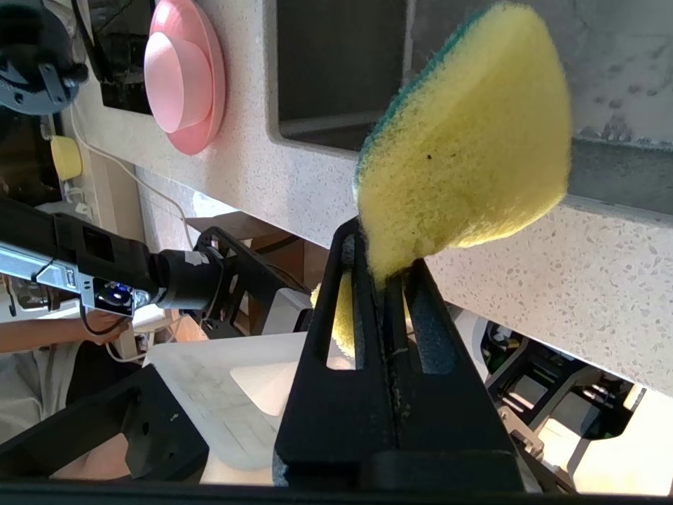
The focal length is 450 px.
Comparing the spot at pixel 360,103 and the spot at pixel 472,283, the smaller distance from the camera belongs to the spot at pixel 472,283.
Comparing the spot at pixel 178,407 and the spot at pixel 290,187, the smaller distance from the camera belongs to the spot at pixel 178,407.
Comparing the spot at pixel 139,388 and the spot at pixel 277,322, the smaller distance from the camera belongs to the spot at pixel 139,388.
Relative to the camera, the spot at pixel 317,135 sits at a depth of 52 cm.
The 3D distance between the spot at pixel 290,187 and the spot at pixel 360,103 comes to 18 cm.
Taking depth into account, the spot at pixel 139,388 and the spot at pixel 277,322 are 27 cm apart.
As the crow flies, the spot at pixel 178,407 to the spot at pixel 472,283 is 23 cm.
